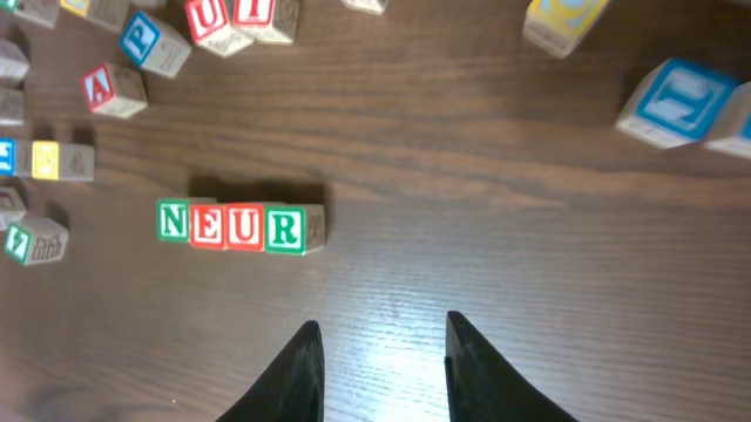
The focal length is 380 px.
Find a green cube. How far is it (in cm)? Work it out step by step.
Pixel: (296, 222)
Endpoints: (266, 230), (324, 230)
Size in pixels = 324 - 266 = 58 px
Actual size ~ 3.8 cm
Depth = focal length * actual size / size in pixels = 380 * 3.8 / 58 = 24.9 cm
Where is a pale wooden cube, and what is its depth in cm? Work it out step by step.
Pixel: (113, 83)
Endpoints: (105, 64), (123, 117)
Size in pixels = sqrt((123 - 105)**2 + (117 - 64)**2) = 56 px
Actual size ~ 4.2 cm
Depth = focal length * actual size / size in pixels = 380 * 4.2 / 56 = 28.5 cm
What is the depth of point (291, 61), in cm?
27.0
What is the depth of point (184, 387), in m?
0.313
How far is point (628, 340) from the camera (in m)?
0.212
